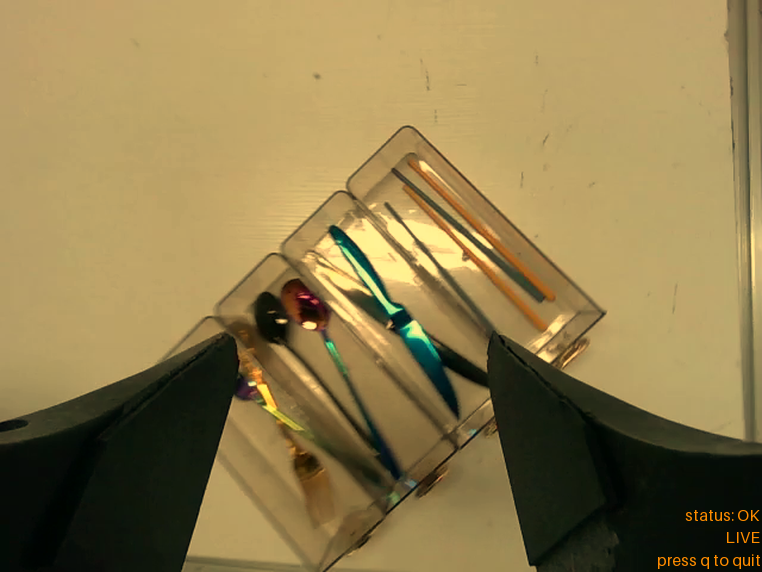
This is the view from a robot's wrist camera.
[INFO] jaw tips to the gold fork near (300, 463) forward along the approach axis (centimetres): 7.3
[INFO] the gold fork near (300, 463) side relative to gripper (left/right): left
